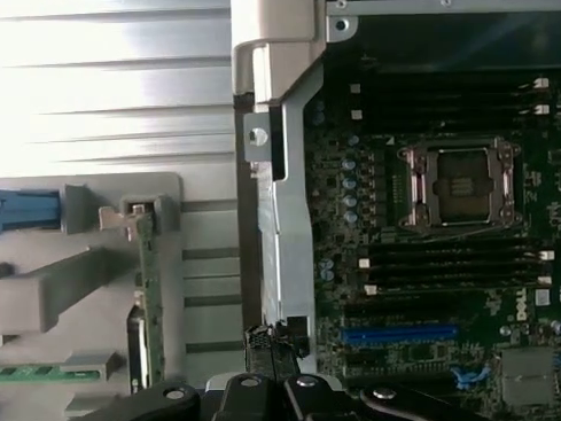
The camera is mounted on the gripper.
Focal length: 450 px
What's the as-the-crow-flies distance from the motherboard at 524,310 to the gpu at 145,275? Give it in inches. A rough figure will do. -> ~12 inches
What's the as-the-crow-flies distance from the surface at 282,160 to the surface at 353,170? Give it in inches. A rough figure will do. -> ~6 inches
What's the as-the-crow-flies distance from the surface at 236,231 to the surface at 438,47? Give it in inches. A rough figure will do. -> ~8 inches
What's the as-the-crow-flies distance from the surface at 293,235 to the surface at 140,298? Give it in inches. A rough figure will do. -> ~5 inches
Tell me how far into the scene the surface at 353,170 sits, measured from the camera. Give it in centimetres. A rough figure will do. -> ~36 centimetres
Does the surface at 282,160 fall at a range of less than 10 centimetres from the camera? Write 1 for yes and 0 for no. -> 0
